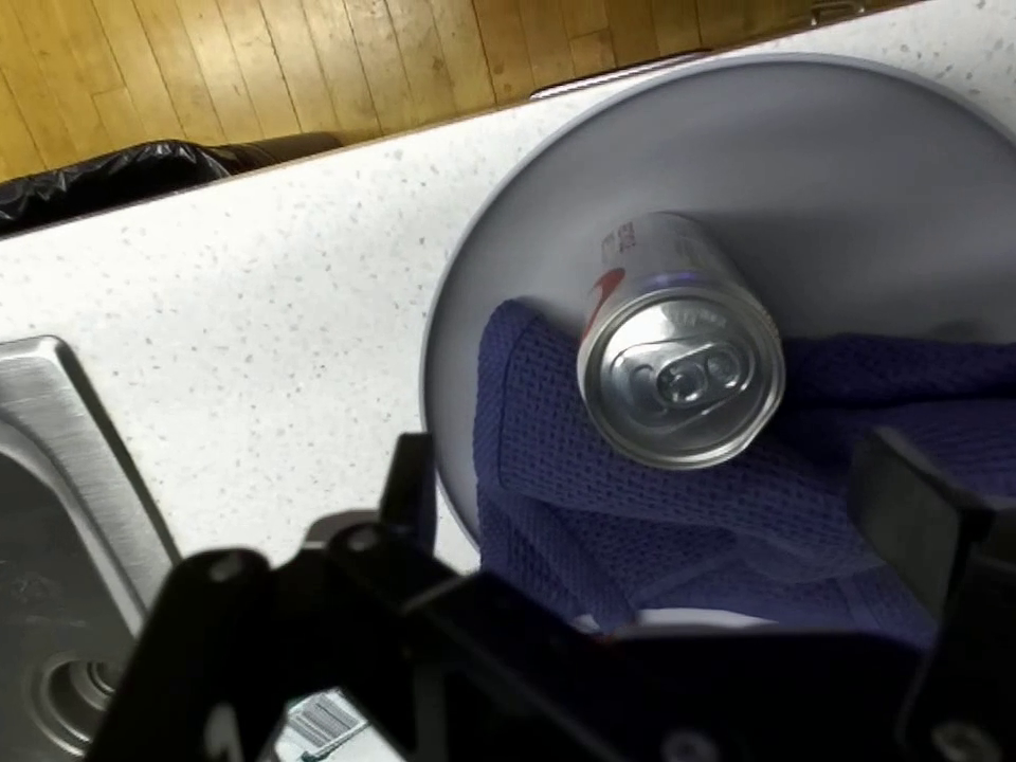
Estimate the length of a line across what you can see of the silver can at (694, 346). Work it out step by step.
Actual size ~ 5.4 cm
Endpoints: (586, 324), (783, 365)
Size in pixels = sqrt((783 - 586)**2 + (365 - 324)**2) = 201 px
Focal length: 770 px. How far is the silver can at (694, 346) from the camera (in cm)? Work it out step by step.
Distance from the camera = focal length * actual size / size in pixels = 770 * 5.4 / 201 = 20.7 cm
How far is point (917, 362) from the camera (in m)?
0.272
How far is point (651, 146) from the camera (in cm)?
28.3
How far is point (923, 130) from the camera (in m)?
0.273
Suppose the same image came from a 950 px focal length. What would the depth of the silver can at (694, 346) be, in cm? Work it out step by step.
Distance from the camera = focal length * actual size / size in pixels = 950 * 5.4 / 201 = 25.5 cm
